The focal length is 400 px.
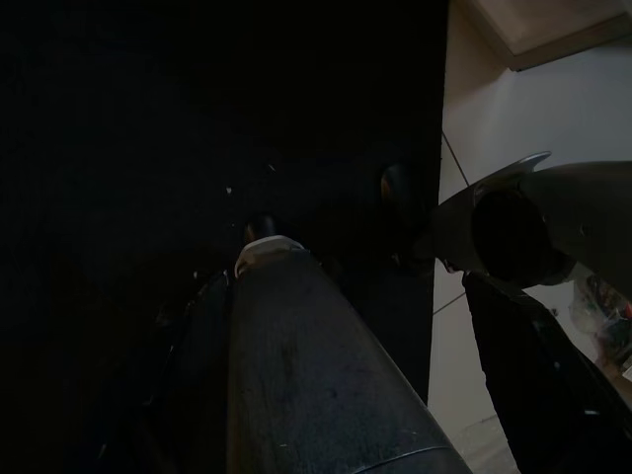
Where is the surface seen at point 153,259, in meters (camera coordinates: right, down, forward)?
(-0.236, 0.033, 0.573)

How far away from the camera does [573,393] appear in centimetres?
6.7

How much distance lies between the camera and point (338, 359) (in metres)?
0.128

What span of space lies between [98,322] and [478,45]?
28.97 inches

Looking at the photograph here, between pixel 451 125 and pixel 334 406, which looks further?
pixel 451 125

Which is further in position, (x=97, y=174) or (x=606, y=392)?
(x=97, y=174)

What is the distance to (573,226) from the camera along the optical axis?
0.246m

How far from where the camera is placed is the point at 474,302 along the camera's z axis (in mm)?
104

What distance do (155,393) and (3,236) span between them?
0.606m

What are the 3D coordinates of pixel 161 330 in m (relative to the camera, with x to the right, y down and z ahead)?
(-0.031, 0.018, 0.079)

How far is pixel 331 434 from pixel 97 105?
0.579m

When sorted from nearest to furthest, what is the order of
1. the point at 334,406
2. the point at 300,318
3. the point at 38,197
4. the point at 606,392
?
the point at 606,392 → the point at 334,406 → the point at 300,318 → the point at 38,197

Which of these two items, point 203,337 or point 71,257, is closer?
point 203,337

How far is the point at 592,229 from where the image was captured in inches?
9.11

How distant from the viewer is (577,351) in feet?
0.243

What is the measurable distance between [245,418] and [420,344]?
63.3 centimetres

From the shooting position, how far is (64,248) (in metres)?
0.548

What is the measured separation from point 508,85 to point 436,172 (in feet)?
0.673

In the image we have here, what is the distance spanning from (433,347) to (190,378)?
0.694 meters

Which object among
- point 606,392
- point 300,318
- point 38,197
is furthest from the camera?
point 38,197

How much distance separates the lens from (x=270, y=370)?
12.9 centimetres

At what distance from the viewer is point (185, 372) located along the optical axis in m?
0.076

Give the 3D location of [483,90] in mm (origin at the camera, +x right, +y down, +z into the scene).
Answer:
(281, -250, 688)
